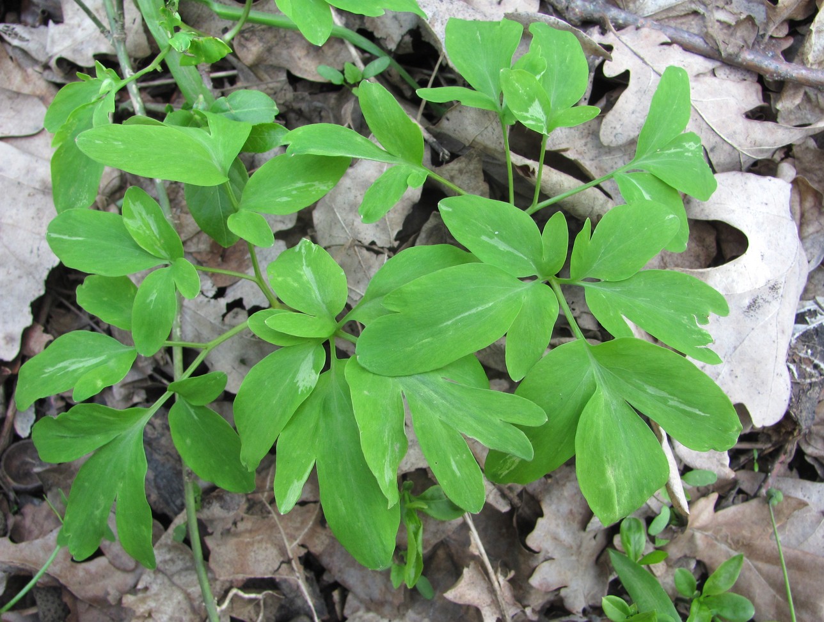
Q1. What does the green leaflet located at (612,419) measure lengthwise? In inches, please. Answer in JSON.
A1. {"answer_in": 1.7}

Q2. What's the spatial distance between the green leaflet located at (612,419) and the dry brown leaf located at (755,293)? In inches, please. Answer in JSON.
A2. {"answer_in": 2.5}

